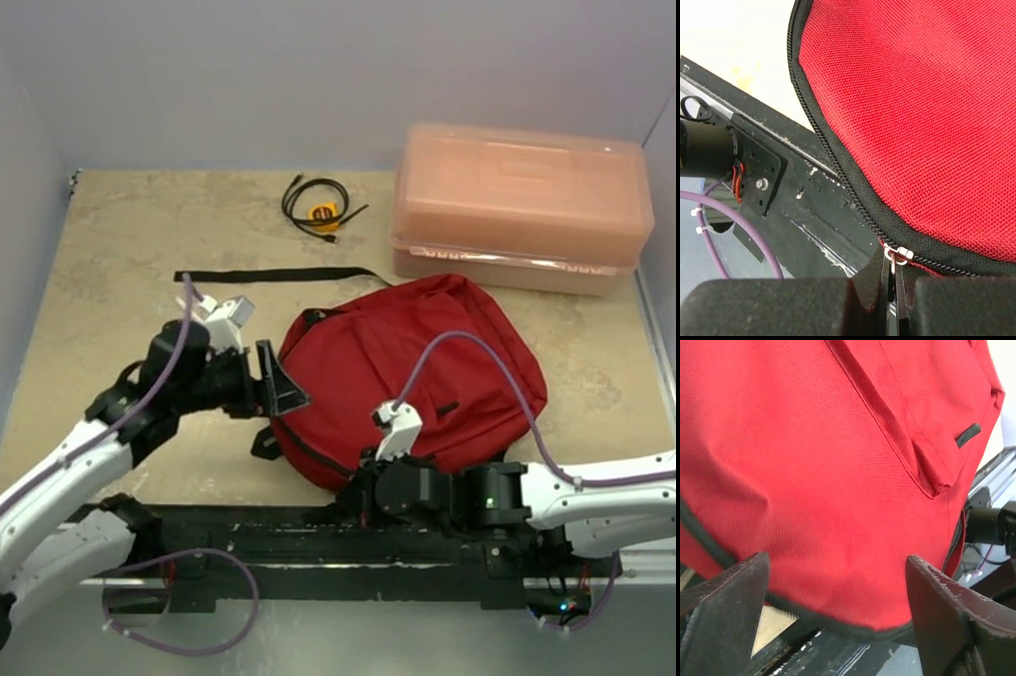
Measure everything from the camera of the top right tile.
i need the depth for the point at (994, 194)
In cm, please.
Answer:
11cm
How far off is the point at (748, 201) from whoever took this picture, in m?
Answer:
0.37m
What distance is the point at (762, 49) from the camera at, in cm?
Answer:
40cm
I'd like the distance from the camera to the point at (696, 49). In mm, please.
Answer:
506mm
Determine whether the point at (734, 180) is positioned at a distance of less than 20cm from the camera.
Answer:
no
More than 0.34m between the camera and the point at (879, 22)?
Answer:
no
